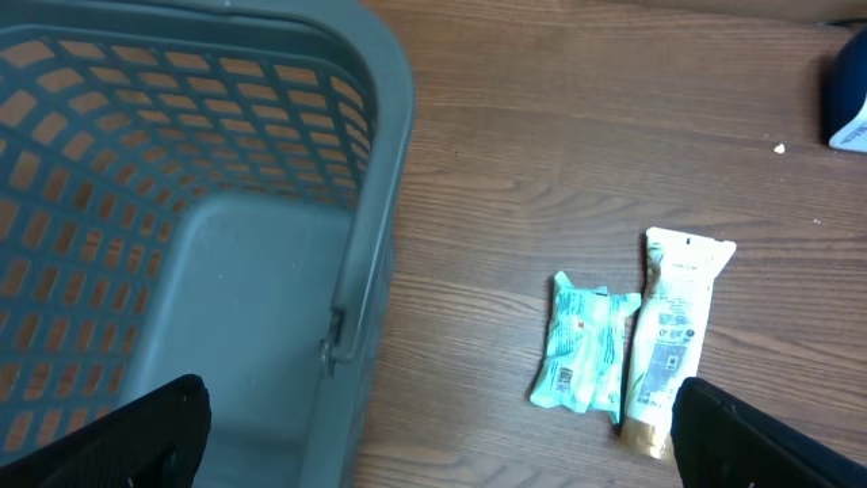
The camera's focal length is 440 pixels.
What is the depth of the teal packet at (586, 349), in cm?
40.1
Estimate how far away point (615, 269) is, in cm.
45.2
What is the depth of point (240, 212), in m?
0.460
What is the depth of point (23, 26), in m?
0.250
